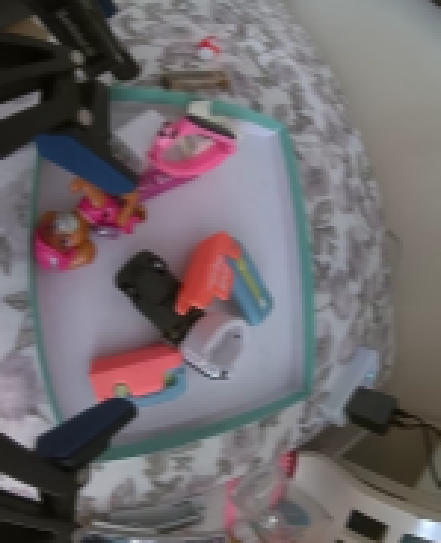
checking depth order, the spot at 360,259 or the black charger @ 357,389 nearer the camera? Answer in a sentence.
Weighing the spot at 360,259 against the black charger @ 357,389 for camera distance, the nearer is the black charger @ 357,389.
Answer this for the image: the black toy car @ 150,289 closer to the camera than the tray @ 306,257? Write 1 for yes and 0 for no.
1
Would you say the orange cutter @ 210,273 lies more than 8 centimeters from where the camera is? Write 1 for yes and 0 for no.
1
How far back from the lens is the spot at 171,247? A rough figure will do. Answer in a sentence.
The picture puts the spot at 171,247 at a depth of 19 centimeters.
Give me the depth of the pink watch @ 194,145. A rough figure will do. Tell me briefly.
The scene depth at the pink watch @ 194,145 is 18 centimeters.
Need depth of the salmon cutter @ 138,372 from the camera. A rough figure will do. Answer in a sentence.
In camera coordinates, the salmon cutter @ 138,372 has a depth of 15 centimeters.
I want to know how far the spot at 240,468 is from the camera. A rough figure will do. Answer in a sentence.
The spot at 240,468 has a depth from the camera of 21 centimeters.
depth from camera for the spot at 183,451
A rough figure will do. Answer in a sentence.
Looking through the camera, the spot at 183,451 is about 18 centimeters away.
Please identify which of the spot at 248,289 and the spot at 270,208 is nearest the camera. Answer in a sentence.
Comparing the spot at 248,289 and the spot at 270,208, the smaller distance from the camera belongs to the spot at 248,289.
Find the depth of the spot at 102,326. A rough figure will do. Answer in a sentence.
The distance from the camera to the spot at 102,326 is 16 centimeters.
